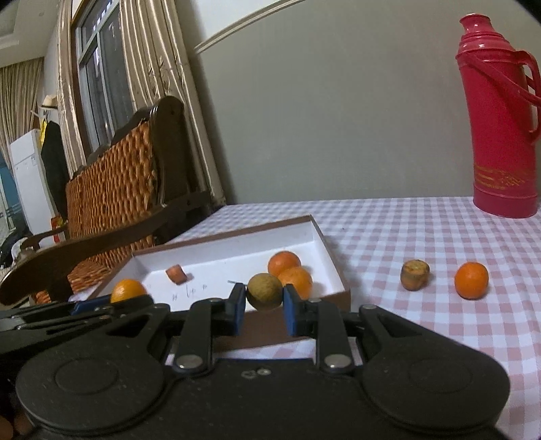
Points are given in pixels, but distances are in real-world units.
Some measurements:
### distance from the point at (170, 193) to the point at (434, 183)?
That's roughly 699mm.

### What's the depth of the small brownish-yellow round fruit near (264, 291) in this frame?
Approximately 133mm.

### Quick one: depth of the loose mandarin near (471, 280)?
174mm from the camera.

